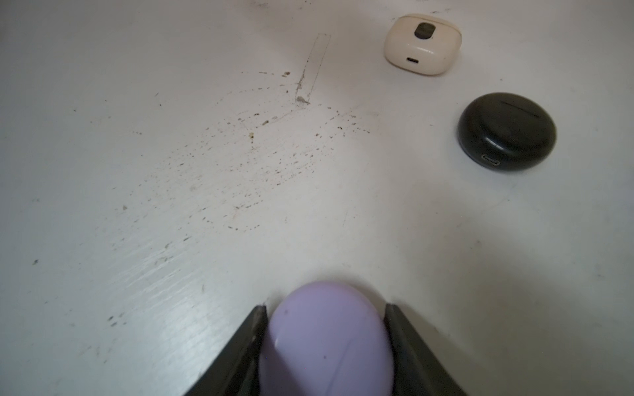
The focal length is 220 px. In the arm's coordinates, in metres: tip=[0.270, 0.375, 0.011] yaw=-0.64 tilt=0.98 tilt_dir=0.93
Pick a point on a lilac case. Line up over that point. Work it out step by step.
Lilac case: at (326, 350)
Where the gripper would land: (322, 319)
Offset right in the image ~ 0.002 m
Offset up in the image ~ -0.009 m
Image right, in the arm's axes = (cos(yaw), sin(yaw)) = (cos(-0.64), sin(-0.64)) = (0.802, -0.597)
Image up, in the arm's axes = (-sin(yaw), cos(yaw)) = (0.597, 0.802)
Move = offset right * image right + offset up * image up = 0.002 * (0.802, -0.597) + (-0.009) * (0.597, 0.802) = (-0.004, -0.008) m
Target = tip + move = (0.270, 0.375) + (-0.004, -0.008) = (0.266, 0.367) m
Distance to move = sqrt((-0.004)**2 + (-0.008)**2) = 0.009 m
Lined up before the move (within 0.02 m)? 0.009 < 0.02, so yes
